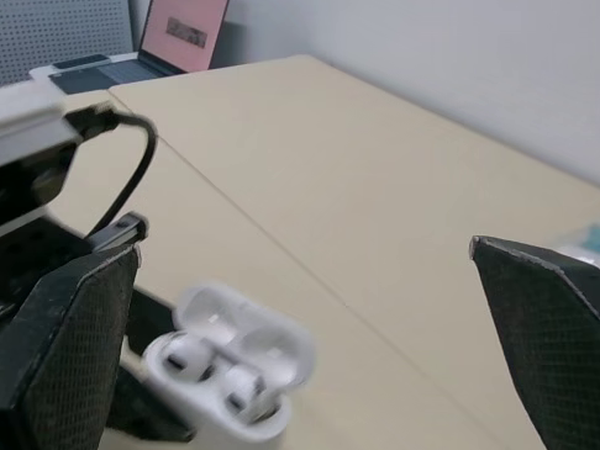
Of the pair the surface at (584, 300) and the surface at (254, 255), the one farther out is the surface at (254, 255).
The extra depth of the surface at (142, 419) over the surface at (31, 323) is 4 in.
The straight-line distance between the surface at (238, 185) and the surface at (254, 255) is 4 in.
From the viewpoint of this photo, the surface at (521, 316) is 3 in away.
The Euclidean distance from the surface at (142, 419) to the surface at (31, 323) measures 5 in.
Looking through the camera, the surface at (238, 185) is about 20 in away.
In the real scene, the surface at (216, 200) and the surface at (521, 316) are separated by 16 in, point to point.
